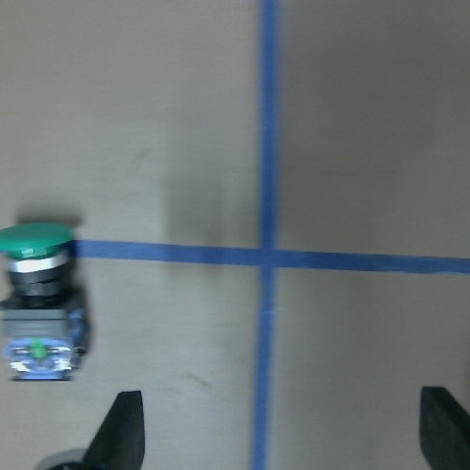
1. Gripper needs to go left or right to reach the green-capped button @ column 25, row 240?
Options: right | left
left
2. How far must the end effector move forward until its tips are level with the green-capped button @ column 25, row 240?
Options: 2.4 inches | 1.5 inches
2.4 inches
3. In the eye-in-hand camera, how far vertically is the green-capped button @ column 25, row 240 from the gripper's approach line?
Options: down: 1.9 inches | up: 1.9 inches
up: 1.9 inches
